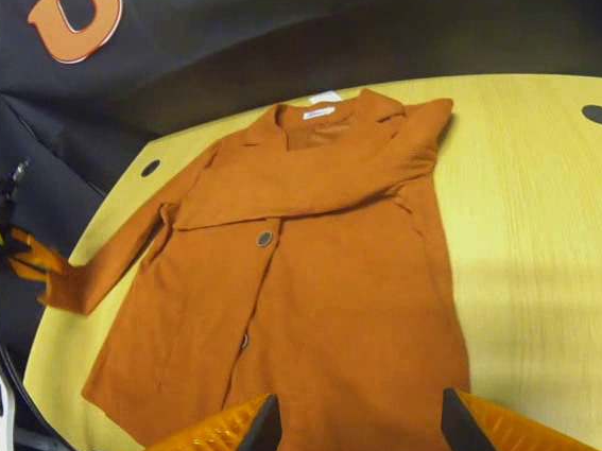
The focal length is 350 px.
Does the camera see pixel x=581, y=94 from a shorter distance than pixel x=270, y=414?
No.
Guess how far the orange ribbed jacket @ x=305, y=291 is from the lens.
31.4cm.
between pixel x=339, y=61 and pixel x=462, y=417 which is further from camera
Pixel x=339, y=61.
